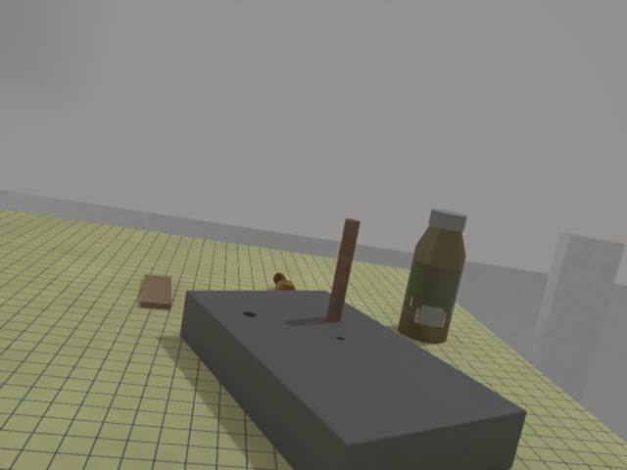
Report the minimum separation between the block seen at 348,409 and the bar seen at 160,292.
48 millimetres
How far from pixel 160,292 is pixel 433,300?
225 millimetres
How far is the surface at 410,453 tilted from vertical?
0°
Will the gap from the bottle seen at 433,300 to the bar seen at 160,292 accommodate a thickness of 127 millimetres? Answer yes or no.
yes
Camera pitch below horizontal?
10°
